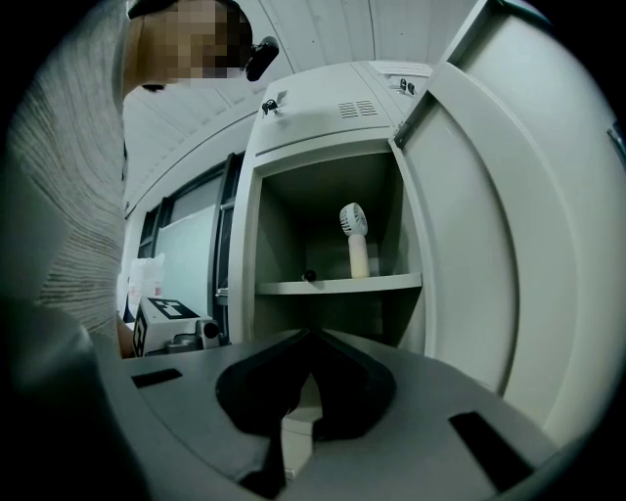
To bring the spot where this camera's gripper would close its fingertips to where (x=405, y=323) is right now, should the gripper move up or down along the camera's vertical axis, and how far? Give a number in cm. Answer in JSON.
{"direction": "down", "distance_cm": 9.4}

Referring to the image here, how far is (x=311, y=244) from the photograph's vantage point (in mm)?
585

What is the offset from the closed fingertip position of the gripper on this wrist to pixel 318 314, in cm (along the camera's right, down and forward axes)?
(2.6, 18.5, 45.4)

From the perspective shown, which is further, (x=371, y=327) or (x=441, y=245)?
(x=371, y=327)

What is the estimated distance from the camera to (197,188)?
136.7cm

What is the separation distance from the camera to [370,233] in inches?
21.19

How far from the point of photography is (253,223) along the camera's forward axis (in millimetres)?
238

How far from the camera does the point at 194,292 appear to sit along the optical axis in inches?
42.77

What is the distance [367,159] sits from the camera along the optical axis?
0.253 m

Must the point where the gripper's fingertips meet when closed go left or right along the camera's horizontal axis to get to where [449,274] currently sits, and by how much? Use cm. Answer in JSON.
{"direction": "right", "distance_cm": 15.7}

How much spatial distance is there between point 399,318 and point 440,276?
0.726 ft

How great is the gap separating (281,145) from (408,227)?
27.5 cm

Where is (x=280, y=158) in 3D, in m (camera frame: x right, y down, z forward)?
(-0.058, -0.169, 0.227)

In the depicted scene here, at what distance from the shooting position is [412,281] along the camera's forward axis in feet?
0.635

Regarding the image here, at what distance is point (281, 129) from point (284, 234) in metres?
0.255

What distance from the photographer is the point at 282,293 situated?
0.244 metres

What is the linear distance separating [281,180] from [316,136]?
125 mm

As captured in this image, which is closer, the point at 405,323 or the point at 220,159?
the point at 405,323

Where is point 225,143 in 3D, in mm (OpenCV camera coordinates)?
(-867, -1097, 1120)

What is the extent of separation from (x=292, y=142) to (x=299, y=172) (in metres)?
0.067

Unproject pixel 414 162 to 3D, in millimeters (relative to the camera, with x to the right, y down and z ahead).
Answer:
(139, -126, 160)

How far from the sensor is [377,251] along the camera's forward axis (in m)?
0.521

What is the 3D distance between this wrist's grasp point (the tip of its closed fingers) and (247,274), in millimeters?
145

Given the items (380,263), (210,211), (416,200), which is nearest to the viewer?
(416,200)

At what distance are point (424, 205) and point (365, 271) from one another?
0.421ft

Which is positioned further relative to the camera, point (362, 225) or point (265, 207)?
point (265, 207)

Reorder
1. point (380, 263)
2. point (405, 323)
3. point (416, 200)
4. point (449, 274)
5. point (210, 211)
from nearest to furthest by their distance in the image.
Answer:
point (449, 274) < point (416, 200) < point (405, 323) < point (380, 263) < point (210, 211)
